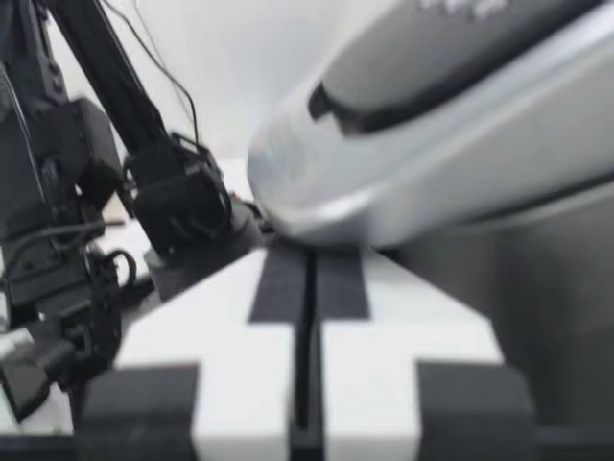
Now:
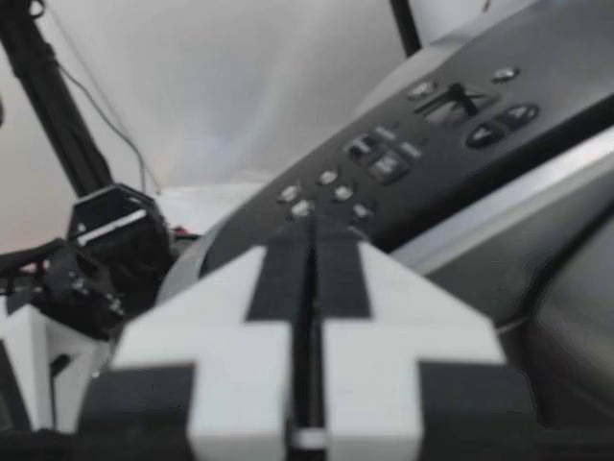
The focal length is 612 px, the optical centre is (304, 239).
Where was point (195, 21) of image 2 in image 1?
out of view
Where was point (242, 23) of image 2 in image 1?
out of view
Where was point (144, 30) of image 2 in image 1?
out of view
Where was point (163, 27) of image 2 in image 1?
out of view
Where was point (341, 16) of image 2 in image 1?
out of view
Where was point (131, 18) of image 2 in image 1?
out of view
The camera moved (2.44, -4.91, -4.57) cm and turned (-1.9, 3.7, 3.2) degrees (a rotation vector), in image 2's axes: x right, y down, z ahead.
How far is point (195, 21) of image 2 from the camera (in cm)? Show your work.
In image 1: out of view, so can't triangulate
Depth by eye ≈ 79.9 cm
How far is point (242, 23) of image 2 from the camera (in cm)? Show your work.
In image 1: out of view, so can't triangulate
Depth by eye ≈ 79.0 cm
